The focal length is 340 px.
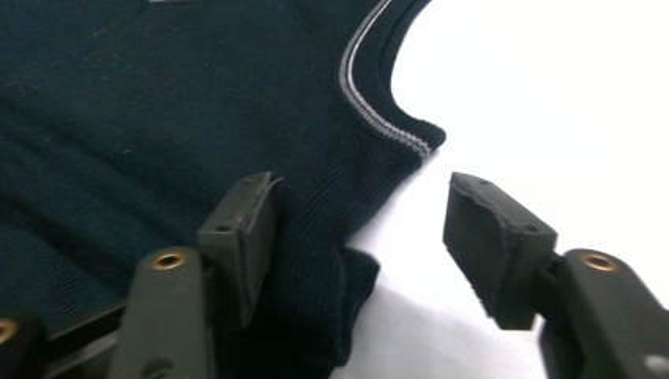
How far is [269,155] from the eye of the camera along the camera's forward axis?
16.9 centimetres

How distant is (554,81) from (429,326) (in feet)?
0.564

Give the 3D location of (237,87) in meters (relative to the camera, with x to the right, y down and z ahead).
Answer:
(-0.056, -0.059, 0.199)

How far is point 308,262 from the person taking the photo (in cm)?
12.1

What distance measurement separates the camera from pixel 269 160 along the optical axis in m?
0.167

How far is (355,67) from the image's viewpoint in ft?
0.673

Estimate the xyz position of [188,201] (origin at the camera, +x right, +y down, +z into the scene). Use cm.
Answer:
(-6.5, 0.5, 15.4)

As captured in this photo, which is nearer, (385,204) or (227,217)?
(227,217)

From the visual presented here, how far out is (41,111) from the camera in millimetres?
192

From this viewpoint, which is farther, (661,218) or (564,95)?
(564,95)

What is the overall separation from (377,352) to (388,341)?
0.52 inches

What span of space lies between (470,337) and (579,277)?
7.5cm

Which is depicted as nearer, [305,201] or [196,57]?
[305,201]

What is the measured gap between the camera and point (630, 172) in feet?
0.537

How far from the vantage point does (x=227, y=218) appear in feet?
0.266

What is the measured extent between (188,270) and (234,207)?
0.023m

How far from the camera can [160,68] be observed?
0.210 metres

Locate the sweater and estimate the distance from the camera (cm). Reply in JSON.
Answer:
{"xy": [160, 119], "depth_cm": 18.3}
